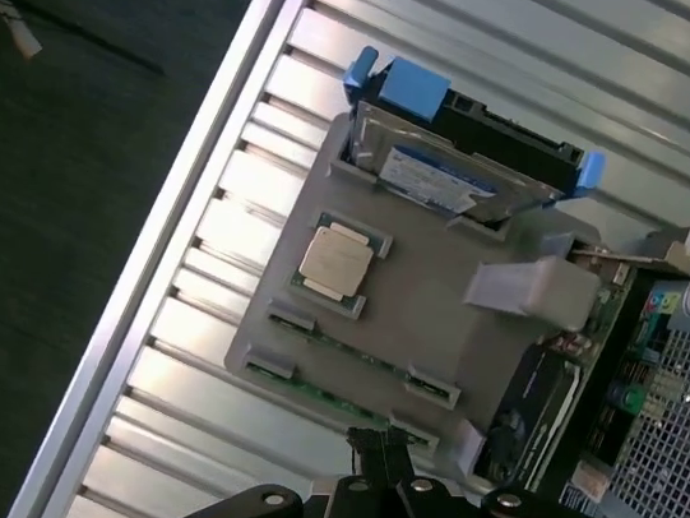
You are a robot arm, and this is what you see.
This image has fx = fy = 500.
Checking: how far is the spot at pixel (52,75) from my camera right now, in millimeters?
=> Measured from the camera, the spot at pixel (52,75) is 1242 mm away.
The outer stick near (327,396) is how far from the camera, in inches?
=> In camera coordinates, the outer stick near (327,396) has a depth of 13.9 in.
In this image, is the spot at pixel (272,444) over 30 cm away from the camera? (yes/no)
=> Yes.
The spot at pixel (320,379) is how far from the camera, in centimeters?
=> The spot at pixel (320,379) appears at a camera distance of 36.3 cm.
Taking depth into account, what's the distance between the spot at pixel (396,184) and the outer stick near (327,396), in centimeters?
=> In the real scene, the spot at pixel (396,184) and the outer stick near (327,396) are separated by 15.4 cm, point to point.
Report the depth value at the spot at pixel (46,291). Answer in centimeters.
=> The distance between the lens and the spot at pixel (46,291) is 121.2 cm.
